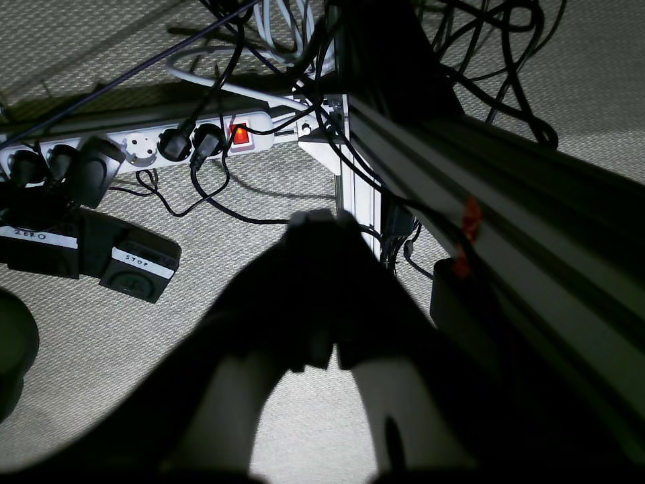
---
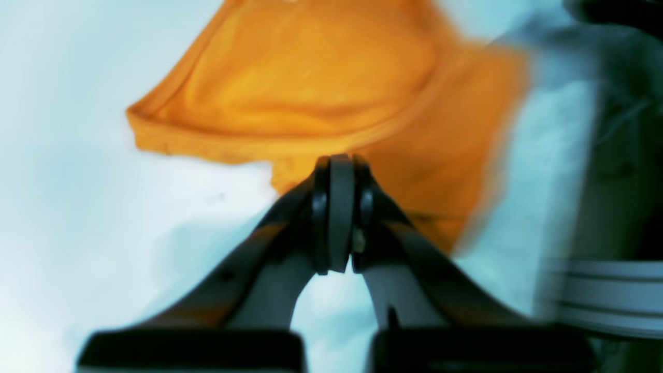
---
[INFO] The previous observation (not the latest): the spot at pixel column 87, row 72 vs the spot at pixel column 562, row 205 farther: the spot at pixel column 87, row 72
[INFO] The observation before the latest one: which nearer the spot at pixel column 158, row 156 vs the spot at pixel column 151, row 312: the spot at pixel column 158, row 156
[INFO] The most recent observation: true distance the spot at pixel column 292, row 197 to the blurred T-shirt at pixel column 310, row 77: 13.3cm
